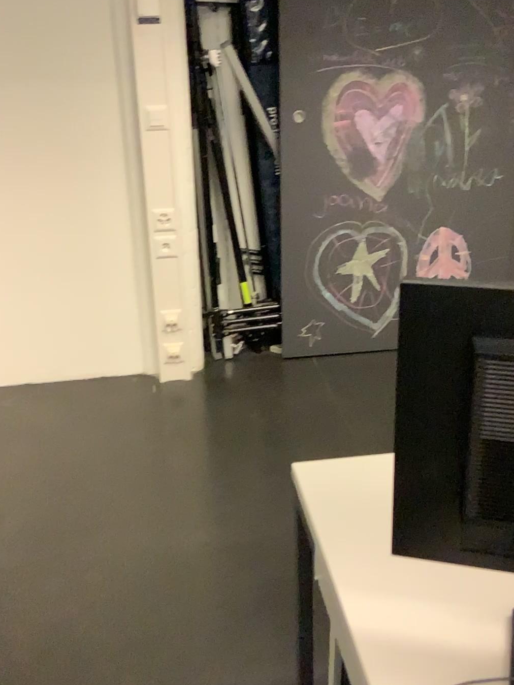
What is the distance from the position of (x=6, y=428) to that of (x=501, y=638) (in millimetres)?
2402

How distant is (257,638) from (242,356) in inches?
67.1

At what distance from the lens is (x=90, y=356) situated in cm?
345

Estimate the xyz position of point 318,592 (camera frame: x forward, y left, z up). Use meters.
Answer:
(1.26, -0.09, -0.38)

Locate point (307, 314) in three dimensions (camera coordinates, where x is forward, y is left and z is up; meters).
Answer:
(3.56, -0.22, 0.12)

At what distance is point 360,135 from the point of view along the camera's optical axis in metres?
3.25

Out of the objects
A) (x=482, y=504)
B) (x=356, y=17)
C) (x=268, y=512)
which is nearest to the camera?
(x=482, y=504)

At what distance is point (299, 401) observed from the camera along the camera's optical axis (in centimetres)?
322

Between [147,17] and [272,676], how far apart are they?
223 centimetres

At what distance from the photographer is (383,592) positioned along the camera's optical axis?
1126 millimetres

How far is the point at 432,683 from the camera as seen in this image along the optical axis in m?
0.98

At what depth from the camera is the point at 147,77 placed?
2.98 metres

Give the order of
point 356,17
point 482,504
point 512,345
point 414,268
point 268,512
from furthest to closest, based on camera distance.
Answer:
point 414,268, point 356,17, point 268,512, point 482,504, point 512,345

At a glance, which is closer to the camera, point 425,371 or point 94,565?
point 425,371

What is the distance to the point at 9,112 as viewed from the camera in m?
3.01

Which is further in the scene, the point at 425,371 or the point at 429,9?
the point at 429,9

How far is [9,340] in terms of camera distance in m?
3.37

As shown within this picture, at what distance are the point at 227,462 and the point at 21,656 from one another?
39.3 inches

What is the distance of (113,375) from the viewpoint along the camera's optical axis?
3481 mm

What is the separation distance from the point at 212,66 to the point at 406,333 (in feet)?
9.03

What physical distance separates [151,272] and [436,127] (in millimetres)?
1309

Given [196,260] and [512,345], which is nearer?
[512,345]

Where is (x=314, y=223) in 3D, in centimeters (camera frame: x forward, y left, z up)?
(339, -24, 50)
